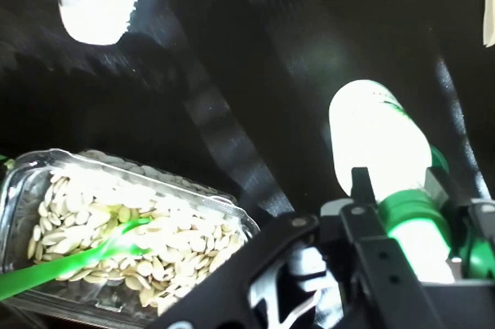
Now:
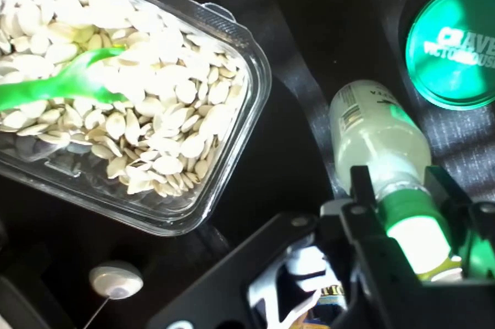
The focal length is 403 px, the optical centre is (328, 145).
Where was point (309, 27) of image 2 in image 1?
[284, 171]
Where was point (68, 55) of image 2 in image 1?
[104, 220]
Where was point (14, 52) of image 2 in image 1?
[63, 225]
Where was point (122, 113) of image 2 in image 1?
[150, 260]
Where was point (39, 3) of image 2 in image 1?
[81, 191]
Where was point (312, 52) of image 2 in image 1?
[288, 187]
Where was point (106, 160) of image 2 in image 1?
[137, 291]
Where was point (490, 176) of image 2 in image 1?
hidden
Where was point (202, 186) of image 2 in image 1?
hidden
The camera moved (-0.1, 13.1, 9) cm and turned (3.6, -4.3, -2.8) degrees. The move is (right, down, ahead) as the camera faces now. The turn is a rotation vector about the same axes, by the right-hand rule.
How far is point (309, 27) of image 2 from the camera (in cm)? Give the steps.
Match in image 1: (284, 171)
Lens distortion: small
Corrected for the turn = (284, 171) rotated by (-3.6, 4.3, 2.8) degrees = (312, 195)
Shift in y = 195 - 27 = 168 px
Pixels from centre = 195 - 145 = 50 px
Depth = (focal length * move down - pixels from centre * move ahead) / shift = (403 * 13.1 - 50 * 9) / 168 = (5279.3 - 450) / 168 = 4829.3 / 168 = 28.7 cm
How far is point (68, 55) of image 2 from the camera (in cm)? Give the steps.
Match in image 1: (104, 220)
Lens distortion: small
Corrected for the turn = (104, 220) rotated by (-3.6, 4.3, 2.8) degrees = (136, 233)
Shift in y = 233 - 55 = 178 px
Pixels from centre = 233 - 145 = 88 px
Depth = (focal length * move down - pixels from centre * move ahead) / shift = (403 * 13.1 - 88 * 9) / 178 = (5279.3 - 792) / 178 = 4487.3 / 178 = 25.2 cm
